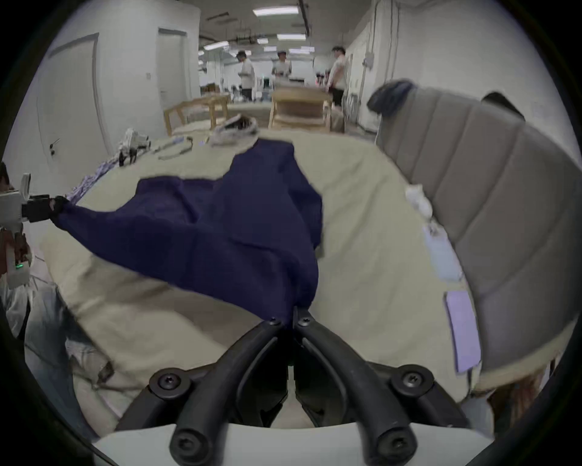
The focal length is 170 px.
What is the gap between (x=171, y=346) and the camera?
6.68 inches

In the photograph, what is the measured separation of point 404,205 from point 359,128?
3827mm

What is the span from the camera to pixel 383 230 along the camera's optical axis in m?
0.34

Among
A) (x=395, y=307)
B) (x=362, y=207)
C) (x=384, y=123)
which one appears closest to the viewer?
(x=395, y=307)

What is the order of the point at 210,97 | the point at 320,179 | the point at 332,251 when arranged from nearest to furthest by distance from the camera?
the point at 332,251 → the point at 320,179 → the point at 210,97

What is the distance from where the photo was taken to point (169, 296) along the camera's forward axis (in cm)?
20.8

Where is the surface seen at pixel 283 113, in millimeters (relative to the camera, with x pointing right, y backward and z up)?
(-73, -1361, 1101)

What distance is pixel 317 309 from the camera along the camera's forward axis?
227 mm

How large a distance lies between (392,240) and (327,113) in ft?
4.84

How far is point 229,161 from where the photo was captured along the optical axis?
53.7 centimetres

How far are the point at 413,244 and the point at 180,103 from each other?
1.99 metres

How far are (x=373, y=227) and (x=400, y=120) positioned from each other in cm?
56.9

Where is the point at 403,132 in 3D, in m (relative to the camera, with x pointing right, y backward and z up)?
(0.456, -0.531, 0.407)

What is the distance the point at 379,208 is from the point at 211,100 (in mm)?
1356

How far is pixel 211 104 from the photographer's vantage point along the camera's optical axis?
0.97m

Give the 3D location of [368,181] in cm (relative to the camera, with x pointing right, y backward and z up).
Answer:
(24.1, -49.0, 16.1)

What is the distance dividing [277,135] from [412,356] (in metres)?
0.93

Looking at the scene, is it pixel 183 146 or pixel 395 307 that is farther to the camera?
pixel 183 146

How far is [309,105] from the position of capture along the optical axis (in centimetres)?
124.1

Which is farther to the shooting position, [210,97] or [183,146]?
[210,97]

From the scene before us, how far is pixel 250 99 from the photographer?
231.2 centimetres

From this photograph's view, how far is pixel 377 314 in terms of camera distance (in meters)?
0.22

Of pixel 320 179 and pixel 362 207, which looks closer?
pixel 362 207
